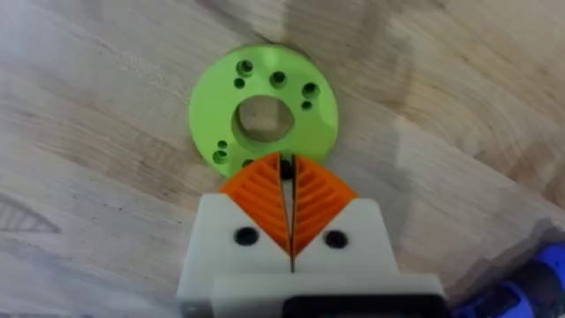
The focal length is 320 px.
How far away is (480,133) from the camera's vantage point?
0.216m

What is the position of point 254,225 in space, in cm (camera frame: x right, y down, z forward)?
(-1.5, 3.4, 15.1)

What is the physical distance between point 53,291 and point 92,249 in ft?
0.217

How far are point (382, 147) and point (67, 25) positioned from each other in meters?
0.206

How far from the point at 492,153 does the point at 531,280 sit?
0.351ft

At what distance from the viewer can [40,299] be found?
0.284 m

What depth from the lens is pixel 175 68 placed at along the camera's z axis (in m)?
0.196

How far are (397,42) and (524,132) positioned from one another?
0.362 ft

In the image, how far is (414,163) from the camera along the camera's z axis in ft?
0.741

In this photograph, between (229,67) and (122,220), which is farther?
(122,220)

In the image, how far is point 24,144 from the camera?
0.713ft

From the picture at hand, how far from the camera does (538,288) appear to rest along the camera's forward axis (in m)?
0.239

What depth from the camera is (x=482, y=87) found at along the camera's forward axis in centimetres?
20.2

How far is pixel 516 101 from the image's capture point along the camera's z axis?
0.206m

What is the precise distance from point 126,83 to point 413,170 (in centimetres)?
19.8

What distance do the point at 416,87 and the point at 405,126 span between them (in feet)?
0.088

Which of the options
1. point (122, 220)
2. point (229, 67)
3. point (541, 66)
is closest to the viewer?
point (229, 67)

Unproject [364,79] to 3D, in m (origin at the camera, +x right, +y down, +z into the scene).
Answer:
(0.048, -0.046, 0.199)

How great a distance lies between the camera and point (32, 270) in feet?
0.882

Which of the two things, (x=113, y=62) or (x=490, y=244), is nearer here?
(x=113, y=62)

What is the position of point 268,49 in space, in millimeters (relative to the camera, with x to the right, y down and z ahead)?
(-9, -56, 173)

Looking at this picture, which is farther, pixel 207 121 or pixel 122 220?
pixel 122 220

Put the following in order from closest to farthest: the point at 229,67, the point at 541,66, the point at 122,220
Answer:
the point at 229,67 → the point at 541,66 → the point at 122,220
